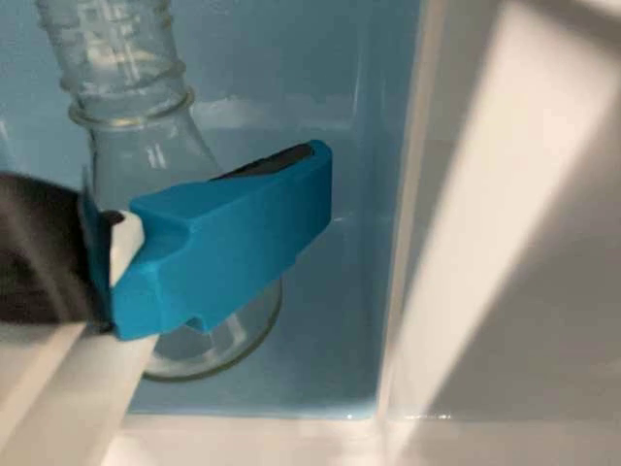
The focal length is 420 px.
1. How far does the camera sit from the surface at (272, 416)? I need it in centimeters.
From the viewpoint of this photo, the surface at (272, 416) is 16.4 cm away.
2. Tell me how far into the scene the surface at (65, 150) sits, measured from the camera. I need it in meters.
The surface at (65, 150) is at a depth of 0.239 m.
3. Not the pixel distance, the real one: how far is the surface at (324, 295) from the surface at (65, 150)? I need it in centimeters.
The distance from the surface at (324, 295) to the surface at (65, 150) is 16.6 cm.
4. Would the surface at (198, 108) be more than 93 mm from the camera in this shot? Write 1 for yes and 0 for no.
1
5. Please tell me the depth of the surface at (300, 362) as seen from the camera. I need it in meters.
Looking through the camera, the surface at (300, 362) is about 0.179 m away.
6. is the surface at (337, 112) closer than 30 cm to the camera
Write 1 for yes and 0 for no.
1
